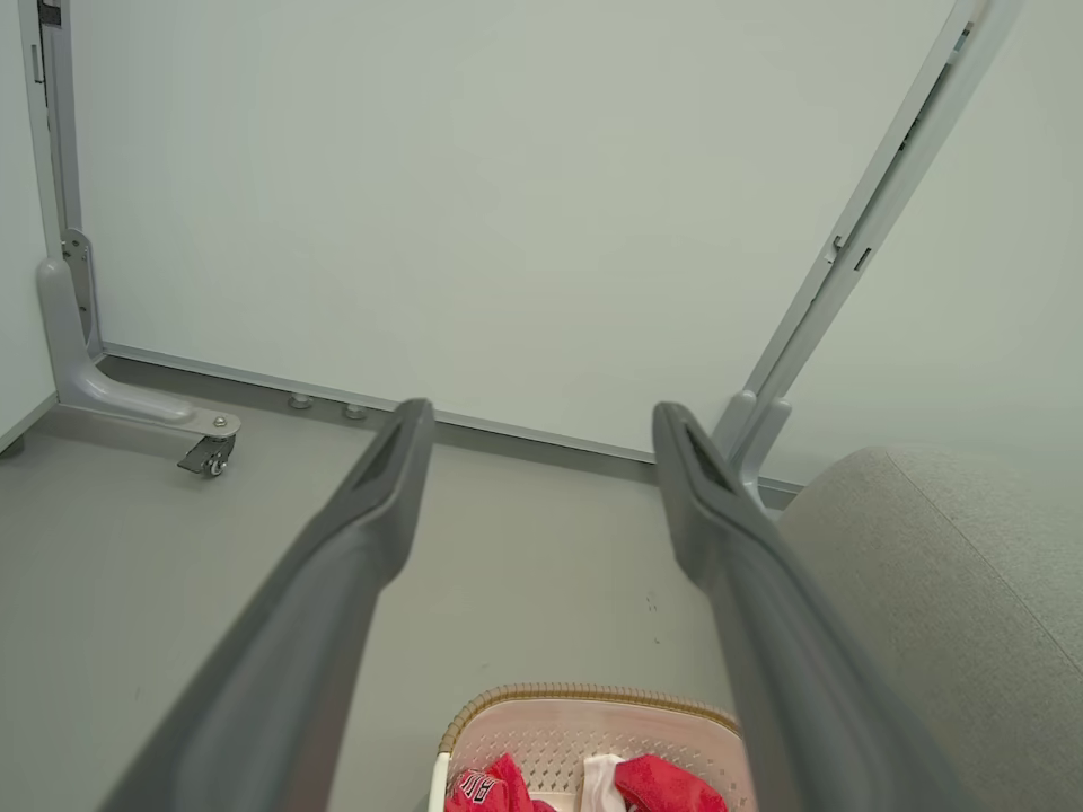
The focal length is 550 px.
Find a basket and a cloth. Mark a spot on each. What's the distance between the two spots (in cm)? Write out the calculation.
Basket: pixel (553, 723), depth ≈ 47.7 cm
Cloth: pixel (648, 776), depth ≈ 46.7 cm
Gap in the image plane ≈ 9.2 cm
Depth gap = 47.7 - 46.7 = 1.0 cm
Distance = √(gap in the image plane² + depth gap²) = √(9.2² + 1.0²) = 9.3 cm
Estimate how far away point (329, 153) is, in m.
0.654
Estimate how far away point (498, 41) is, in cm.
60.5
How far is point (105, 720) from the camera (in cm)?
47.2
